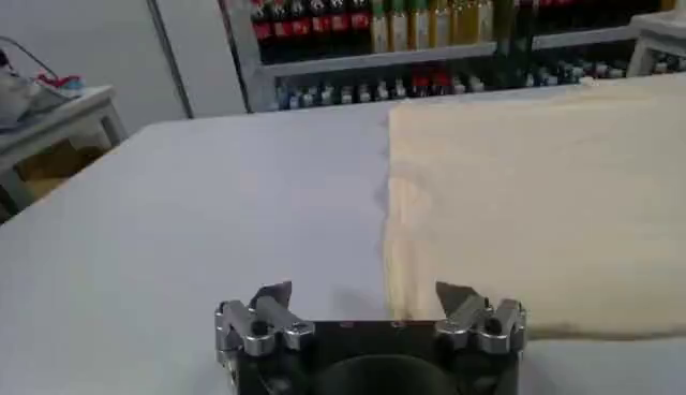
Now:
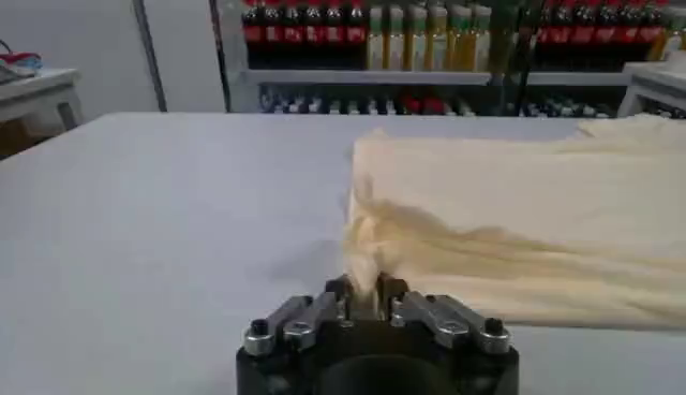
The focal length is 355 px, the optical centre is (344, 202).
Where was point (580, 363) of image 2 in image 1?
[505, 280]
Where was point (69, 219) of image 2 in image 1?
[136, 213]
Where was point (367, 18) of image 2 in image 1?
[368, 3]
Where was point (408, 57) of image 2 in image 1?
[413, 36]
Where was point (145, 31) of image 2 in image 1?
[164, 39]
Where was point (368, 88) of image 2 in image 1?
[376, 71]
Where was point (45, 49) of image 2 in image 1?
[82, 68]
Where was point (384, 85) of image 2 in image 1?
[392, 66]
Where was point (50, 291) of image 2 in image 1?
[136, 261]
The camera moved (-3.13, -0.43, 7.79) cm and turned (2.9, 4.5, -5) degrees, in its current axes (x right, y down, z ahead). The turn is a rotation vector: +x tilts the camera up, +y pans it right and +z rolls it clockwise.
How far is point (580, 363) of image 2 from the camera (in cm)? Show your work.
Match in image 1: (505, 280)
Lens distortion: small
With the camera's turn undone = (505, 280) rotated by (-2.9, -4.5, 5) degrees = (466, 309)
Disparity in x = 466 - 580 = -114 px
Pixels from centre = 466 - 344 = 122 px
Depth = (focal length * move right - pixels from centre * move ahead) / disparity = (355 * (-3.13) - 122 * 7.79) / (-114) = (-1111.15 - 950.38) / (-114) = -2061.53 / (-114) = 18.1 cm
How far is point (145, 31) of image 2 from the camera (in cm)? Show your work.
Match in image 1: (164, 39)
Lens distortion: small
With the camera's turn undone = (164, 39) rotated by (-2.9, -4.5, 5) degrees = (147, 38)
Disparity in y = 38 - 31 = 7 px, too small to triangulate
Depth ~ 176.3 cm
